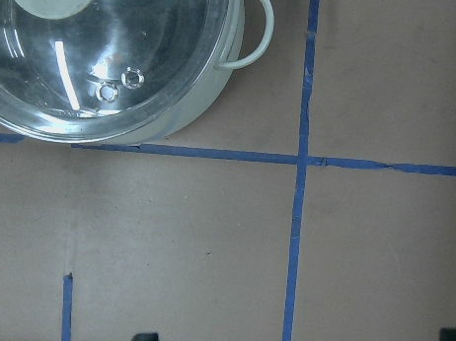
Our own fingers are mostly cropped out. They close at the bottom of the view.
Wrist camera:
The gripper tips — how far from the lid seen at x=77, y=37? around 36.1 cm
